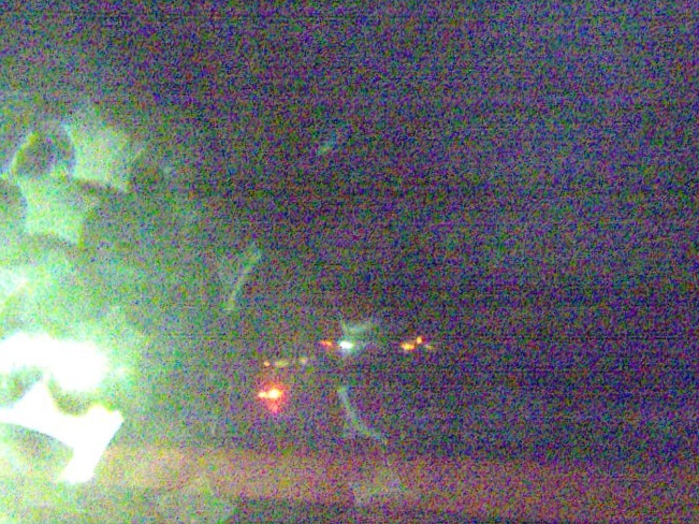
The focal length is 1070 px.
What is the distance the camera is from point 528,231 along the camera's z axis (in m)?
13.0

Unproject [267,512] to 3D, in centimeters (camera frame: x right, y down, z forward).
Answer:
(-29, 87, 379)

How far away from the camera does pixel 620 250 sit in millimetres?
22035

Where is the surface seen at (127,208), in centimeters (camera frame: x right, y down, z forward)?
(-348, -78, 1733)

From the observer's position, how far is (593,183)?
21.6 m

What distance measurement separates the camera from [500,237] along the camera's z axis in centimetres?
1498

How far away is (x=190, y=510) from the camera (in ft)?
13.7

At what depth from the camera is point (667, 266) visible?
70.9ft

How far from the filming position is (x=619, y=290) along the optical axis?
1996cm

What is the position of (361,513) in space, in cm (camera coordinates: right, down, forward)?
(4, 80, 347)

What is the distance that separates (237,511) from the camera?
399cm

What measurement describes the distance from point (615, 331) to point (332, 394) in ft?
31.3

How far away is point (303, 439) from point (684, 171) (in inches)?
2150

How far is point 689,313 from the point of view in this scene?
21.7 meters
